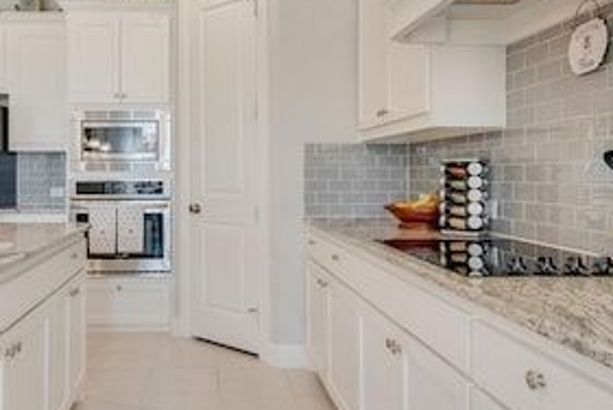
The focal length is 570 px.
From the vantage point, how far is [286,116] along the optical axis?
3.38 m

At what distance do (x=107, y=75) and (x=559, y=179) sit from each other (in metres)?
3.00

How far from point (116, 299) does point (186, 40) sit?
1.88 meters

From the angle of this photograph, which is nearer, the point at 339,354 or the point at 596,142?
the point at 596,142

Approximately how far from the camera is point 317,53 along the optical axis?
3415mm

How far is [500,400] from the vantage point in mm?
1263

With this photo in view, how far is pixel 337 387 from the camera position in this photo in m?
2.61

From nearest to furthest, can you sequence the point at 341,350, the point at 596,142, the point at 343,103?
1. the point at 596,142
2. the point at 341,350
3. the point at 343,103

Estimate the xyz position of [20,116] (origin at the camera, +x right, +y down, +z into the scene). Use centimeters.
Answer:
(-227, -70, 419)

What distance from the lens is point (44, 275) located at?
2.00 meters

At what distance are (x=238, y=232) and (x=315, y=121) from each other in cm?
84

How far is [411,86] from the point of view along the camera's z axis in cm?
261

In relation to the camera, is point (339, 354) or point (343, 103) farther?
point (343, 103)

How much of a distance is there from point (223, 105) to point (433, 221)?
150cm

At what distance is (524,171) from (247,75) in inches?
69.3

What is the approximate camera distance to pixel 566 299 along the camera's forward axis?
1274 millimetres

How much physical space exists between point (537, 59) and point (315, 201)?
1.53 m

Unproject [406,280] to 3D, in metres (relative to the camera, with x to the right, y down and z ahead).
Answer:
(0.27, 0.21, 1.75)

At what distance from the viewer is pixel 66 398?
234 cm

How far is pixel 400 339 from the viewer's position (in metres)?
1.82

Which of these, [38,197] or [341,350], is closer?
[341,350]

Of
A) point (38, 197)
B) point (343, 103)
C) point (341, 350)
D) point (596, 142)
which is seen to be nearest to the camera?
point (596, 142)

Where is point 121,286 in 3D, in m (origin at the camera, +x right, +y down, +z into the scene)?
(-1.34, 0.58, 3.96)
